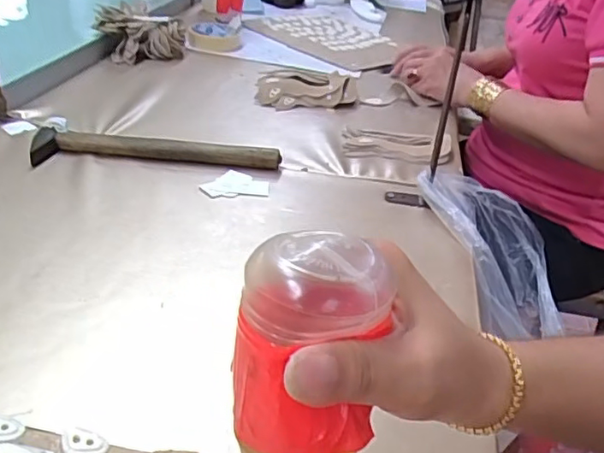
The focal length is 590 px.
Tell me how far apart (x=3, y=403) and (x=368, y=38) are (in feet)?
3.150

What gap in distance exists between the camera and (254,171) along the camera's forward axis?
2.014ft

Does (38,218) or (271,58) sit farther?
(271,58)

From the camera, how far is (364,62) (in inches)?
38.84

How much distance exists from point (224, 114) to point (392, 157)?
21.9 cm

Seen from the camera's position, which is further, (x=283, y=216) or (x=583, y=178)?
(x=583, y=178)

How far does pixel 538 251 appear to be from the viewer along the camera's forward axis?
0.658 metres

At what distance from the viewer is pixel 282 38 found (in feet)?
3.466

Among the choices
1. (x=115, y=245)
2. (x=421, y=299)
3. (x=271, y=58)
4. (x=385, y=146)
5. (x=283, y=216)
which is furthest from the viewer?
(x=271, y=58)

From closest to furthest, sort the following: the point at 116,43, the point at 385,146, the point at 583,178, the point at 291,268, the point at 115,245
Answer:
the point at 291,268 < the point at 115,245 < the point at 385,146 < the point at 583,178 < the point at 116,43

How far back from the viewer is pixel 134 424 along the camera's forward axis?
0.334 meters

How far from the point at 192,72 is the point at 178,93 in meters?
0.095

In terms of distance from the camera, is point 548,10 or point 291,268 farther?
point 548,10

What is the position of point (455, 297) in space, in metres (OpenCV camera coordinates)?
(0.123, 0.057, 0.469)

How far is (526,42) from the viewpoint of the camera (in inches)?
29.76

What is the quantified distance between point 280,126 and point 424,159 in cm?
18.7

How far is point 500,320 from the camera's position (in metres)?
0.541

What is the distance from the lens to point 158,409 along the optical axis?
13.60 inches

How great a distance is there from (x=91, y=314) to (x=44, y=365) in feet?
0.174

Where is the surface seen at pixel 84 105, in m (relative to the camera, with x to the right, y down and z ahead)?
(-0.275, -0.153, 0.742)

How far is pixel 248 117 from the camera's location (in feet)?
2.430

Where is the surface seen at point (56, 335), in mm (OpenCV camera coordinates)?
(-164, 73, 392)

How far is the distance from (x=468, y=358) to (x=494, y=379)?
24 mm
